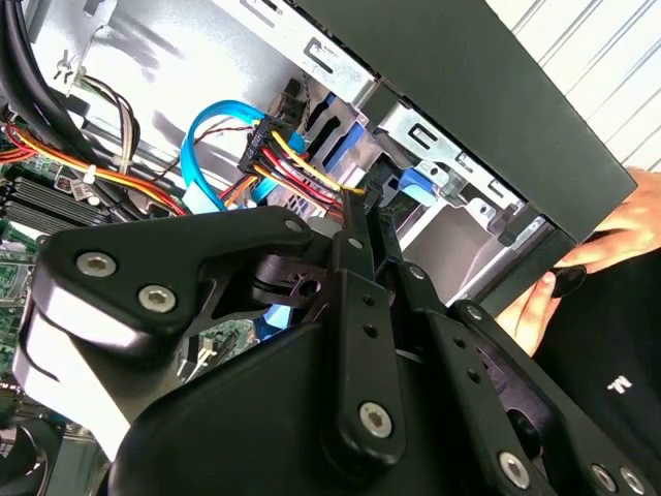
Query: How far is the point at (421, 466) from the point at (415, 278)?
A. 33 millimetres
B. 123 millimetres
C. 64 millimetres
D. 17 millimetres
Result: C
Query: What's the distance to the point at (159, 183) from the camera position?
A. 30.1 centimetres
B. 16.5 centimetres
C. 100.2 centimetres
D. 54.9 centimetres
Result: A
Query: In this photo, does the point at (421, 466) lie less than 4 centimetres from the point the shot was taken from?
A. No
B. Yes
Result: A
